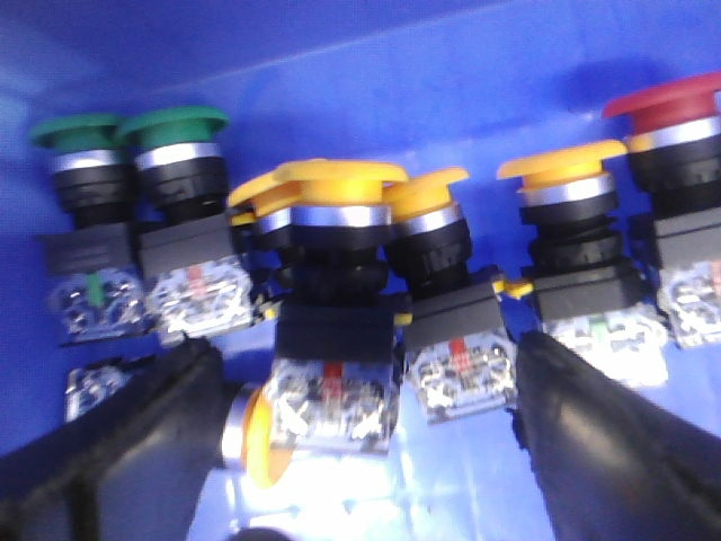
Follow the gripper's pointing line: does it get within 0.05 meters of the dark red-capped button at 670,107?
Nope
Gripper frame: the yellow mushroom-cap push button at 332,197's up/down offset from the tool axis (m)? Reply in plain English.
Target offset 0.032 meters up.
If the end effector travels 0.022 meters straight along where it's pointed, does it stop short of the yellow mushroom-cap push button at 332,197?
Yep
how far is the yellow mushroom-cap push button at 332,197 off the gripper centerline, left or right (m)? Reply in plain English.
Something like 0.007 meters to the left.
Give me the range from the camera to the dark red-capped button at 670,107. (in m) Reply in plain English.
Estimated at 0.160 meters.
